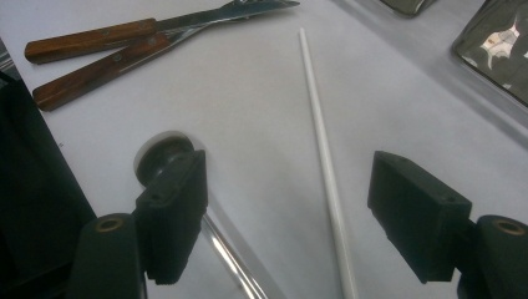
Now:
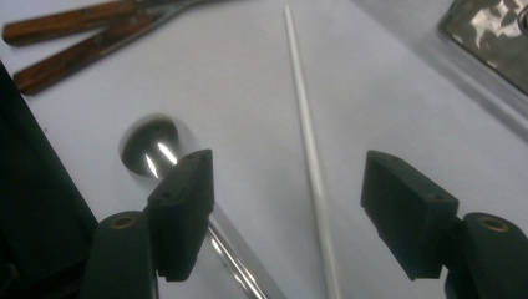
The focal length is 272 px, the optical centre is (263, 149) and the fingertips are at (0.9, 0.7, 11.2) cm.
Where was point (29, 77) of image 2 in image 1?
[48, 93]
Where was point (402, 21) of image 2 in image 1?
[415, 45]
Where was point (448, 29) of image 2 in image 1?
[461, 53]
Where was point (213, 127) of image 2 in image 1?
[229, 144]
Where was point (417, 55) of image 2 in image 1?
[431, 77]
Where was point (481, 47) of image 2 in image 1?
[494, 70]
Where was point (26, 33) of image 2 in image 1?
[48, 51]
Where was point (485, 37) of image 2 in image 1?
[497, 61]
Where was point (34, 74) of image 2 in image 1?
[53, 90]
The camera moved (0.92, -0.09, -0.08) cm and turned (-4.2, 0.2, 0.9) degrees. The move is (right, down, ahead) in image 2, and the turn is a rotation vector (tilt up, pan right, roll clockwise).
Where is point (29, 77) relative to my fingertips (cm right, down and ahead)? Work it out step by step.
In image 1: (48, 93)
Lens distortion: small
With the camera's turn undone = (48, 93) rotated by (4.2, -0.2, -0.9) degrees = (42, 75)
Parallax in x = 42 - 29 = 13 px
Pixels from centre = 42 - 263 = -221 px
Depth = (focal length * move right - pixels from centre * move ahead) / parallax = (272 * 0.92 - (-221) * (-0.08)) / 13 = (250.24 - 17.68) / 13 = 232.56 / 13 = 17.9 cm
Right of the camera ~ -15.6 cm
Down from the camera ~ -4.8 cm
From the fingertips = (right, down, depth) - fingertips = (-15.6, -4.8, 17.9) - (0.9, 0.7, 11.2) = (-16.5, -5.5, 6.7) cm
Would the fingertips close on that exact spot? no
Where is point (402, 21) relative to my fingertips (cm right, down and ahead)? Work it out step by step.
In image 1: (415, 45)
Lens distortion: small
With the camera's turn undone = (415, 45) rotated by (4.2, -0.2, -0.9) degrees = (417, 19)
Parallax in x = 417 - 402 = 15 px
Pixels from centre = 417 - 263 = 154 px
Depth = (focal length * move right - pixels from centre * move ahead) / parallax = (272 * 0.92 - 154 * (-0.08)) / 15 = (250.24 - (-12.32)) / 15 = 262.56 / 15 = 17.5 cm
Right of the camera ~ 9.1 cm
Down from the camera ~ -8.3 cm
From the fingertips = (right, down, depth) - fingertips = (9.1, -8.3, 17.5) - (0.9, 0.7, 11.2) = (8.2, -9.0, 6.3) cm
Would the fingertips close on that exact spot? no
